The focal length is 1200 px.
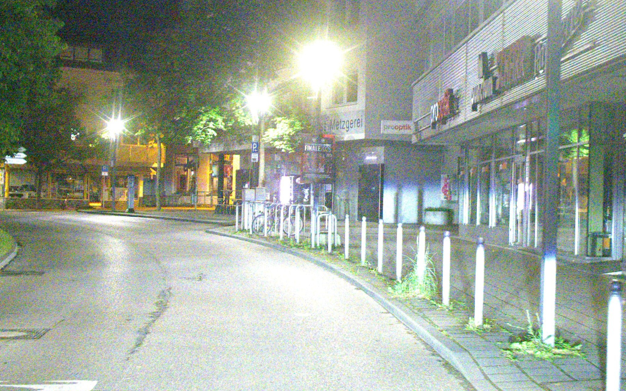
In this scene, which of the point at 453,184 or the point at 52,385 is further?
the point at 453,184

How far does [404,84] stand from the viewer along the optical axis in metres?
47.0

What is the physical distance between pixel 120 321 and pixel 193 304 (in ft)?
7.17

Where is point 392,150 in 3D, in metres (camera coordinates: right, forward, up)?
(3.14, 47.36, 1.75)

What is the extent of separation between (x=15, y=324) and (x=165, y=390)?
484cm

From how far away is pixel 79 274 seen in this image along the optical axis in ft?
69.2

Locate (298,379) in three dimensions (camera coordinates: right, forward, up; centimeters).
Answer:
(-12, 969, -148)

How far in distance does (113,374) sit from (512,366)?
131 inches

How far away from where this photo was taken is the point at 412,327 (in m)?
13.3

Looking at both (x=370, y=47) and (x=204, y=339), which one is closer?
(x=204, y=339)

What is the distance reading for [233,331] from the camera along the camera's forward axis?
12.8m

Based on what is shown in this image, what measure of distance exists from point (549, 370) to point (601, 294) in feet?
23.7

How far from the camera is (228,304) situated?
52.7 feet

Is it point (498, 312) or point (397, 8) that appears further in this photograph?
point (397, 8)

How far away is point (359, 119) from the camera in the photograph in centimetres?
4790

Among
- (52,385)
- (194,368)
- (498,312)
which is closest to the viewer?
(52,385)

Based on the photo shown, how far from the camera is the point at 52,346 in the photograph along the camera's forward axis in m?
11.7

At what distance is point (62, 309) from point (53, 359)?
431 centimetres

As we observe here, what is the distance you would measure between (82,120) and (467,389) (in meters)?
67.8

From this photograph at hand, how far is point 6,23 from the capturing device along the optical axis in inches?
895

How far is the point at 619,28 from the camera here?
52.1ft

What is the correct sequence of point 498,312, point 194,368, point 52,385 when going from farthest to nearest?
point 498,312, point 194,368, point 52,385

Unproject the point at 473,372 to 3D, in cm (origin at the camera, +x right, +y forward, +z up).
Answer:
(131, 978, -143)
